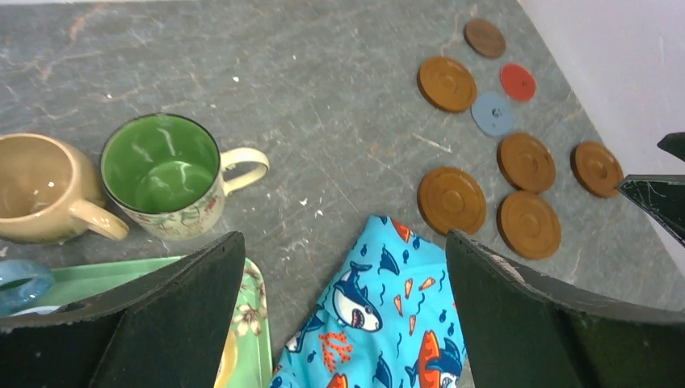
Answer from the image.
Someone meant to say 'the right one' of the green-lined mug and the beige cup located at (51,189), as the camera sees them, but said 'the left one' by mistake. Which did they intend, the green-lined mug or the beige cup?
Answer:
The green-lined mug.
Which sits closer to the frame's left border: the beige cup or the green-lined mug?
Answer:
The beige cup.
